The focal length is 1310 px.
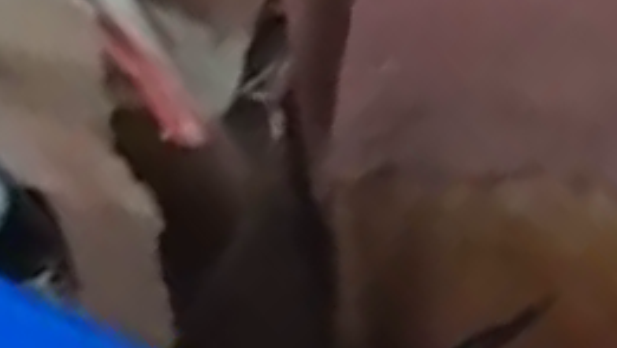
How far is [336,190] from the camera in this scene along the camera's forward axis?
54.9 centimetres

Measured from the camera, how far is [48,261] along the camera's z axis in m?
0.793

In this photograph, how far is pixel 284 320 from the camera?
63.5 centimetres

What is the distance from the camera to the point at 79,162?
0.585m

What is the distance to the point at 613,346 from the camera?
560 millimetres

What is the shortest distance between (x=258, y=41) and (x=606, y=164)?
0.195 m

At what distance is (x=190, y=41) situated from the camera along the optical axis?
1.848 feet

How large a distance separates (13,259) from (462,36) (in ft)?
1.282

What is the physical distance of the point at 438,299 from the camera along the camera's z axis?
0.586m

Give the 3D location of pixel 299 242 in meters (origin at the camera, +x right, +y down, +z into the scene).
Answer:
(-0.004, 0.032, 0.624)

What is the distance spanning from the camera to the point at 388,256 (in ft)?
1.890

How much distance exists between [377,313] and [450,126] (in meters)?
0.130

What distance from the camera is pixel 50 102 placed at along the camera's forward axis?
571 millimetres

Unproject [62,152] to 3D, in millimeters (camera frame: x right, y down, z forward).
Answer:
(-109, -10, 587)

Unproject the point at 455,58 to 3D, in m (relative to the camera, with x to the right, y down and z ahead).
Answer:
(0.054, -0.043, 0.483)

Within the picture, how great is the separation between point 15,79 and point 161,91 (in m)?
0.065
